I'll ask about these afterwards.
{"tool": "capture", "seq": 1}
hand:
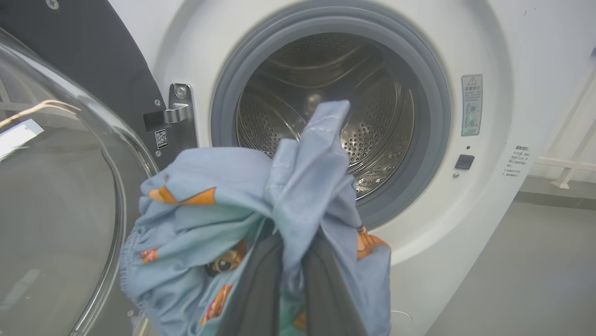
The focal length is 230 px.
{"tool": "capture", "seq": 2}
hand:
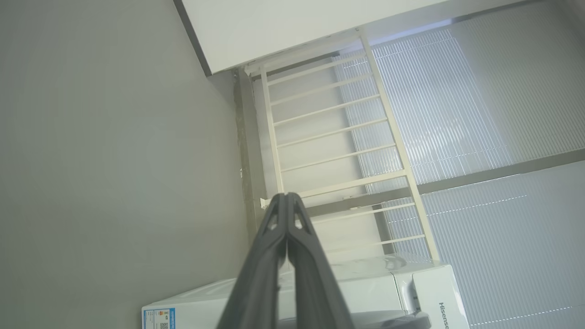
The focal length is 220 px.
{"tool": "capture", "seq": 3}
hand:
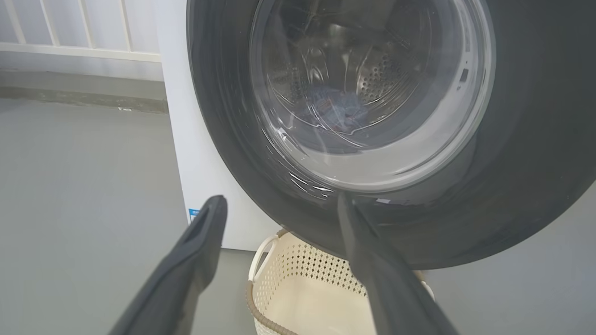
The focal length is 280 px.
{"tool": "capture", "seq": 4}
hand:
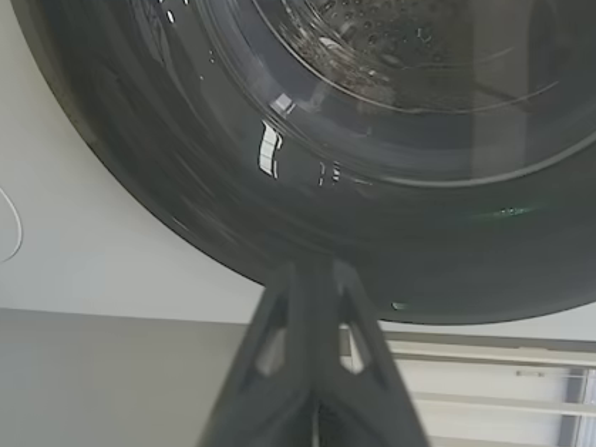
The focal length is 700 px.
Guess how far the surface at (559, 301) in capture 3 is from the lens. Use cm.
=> 63.4 centimetres.
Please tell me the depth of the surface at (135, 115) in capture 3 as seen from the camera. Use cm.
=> 117.6 centimetres.
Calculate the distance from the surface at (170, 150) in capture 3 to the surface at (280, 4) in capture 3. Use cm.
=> 76.7 centimetres.
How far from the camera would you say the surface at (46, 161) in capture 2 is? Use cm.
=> 47.5 centimetres.
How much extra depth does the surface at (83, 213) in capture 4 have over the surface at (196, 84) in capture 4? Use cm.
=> 11.0 centimetres.
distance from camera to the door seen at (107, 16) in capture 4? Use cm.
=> 39.8 centimetres.
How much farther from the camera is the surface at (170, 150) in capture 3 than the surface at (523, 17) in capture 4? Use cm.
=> 57.7 centimetres.
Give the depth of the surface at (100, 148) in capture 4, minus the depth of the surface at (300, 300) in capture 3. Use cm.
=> -14.3 centimetres.
